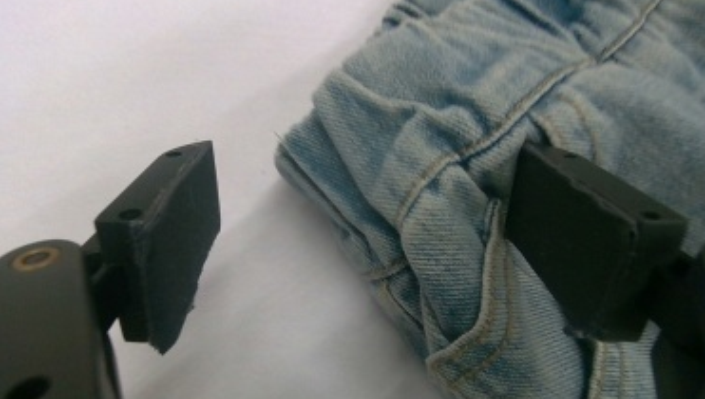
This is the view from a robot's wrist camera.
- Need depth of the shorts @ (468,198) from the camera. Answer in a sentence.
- The camera is separated from the shorts @ (468,198) by 3.5 in.
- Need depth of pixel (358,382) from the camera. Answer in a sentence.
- The camera is separated from pixel (358,382) by 4.6 in.
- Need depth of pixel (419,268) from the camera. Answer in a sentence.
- The camera is separated from pixel (419,268) by 3.5 in.
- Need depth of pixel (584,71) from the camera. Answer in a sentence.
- The camera is separated from pixel (584,71) by 4.3 in.
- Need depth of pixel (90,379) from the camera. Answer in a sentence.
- The camera is separated from pixel (90,379) by 1.9 in.
